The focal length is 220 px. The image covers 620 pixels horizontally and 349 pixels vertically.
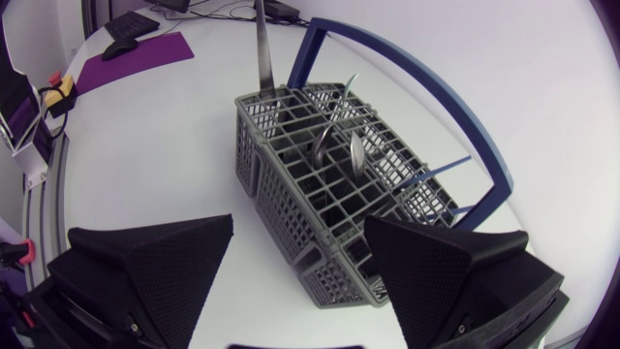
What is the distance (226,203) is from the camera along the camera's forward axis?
26.1 cm

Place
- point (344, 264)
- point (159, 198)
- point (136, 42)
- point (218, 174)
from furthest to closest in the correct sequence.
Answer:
point (136, 42) → point (218, 174) → point (159, 198) → point (344, 264)

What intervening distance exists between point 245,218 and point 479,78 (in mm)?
661

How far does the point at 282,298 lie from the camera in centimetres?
20.6

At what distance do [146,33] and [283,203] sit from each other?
80.2cm

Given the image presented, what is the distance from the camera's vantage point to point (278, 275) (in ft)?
0.72

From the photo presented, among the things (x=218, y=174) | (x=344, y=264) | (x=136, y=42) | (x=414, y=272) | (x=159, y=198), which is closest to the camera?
(x=414, y=272)

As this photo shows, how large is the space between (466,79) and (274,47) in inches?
22.54

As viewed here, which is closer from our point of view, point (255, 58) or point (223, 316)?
point (223, 316)

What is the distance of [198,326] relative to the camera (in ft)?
0.53

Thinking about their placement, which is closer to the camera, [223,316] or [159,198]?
[223,316]

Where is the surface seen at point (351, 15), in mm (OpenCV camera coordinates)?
(190, -559, 685)

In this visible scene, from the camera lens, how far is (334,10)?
2.389ft

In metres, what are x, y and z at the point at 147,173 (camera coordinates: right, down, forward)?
(-0.213, 0.013, 0.252)

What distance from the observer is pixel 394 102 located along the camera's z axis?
0.55 m

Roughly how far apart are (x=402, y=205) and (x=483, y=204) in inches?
2.96

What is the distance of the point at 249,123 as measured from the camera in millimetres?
189

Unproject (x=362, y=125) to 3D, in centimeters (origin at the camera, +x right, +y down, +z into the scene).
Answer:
(6.5, -4.0, 22.6)

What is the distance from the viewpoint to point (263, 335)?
0.568 feet

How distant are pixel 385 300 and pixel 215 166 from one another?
260mm

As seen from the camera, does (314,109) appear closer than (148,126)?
Yes

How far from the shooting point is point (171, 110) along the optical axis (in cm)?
33.6

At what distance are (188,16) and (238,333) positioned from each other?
1.03 meters
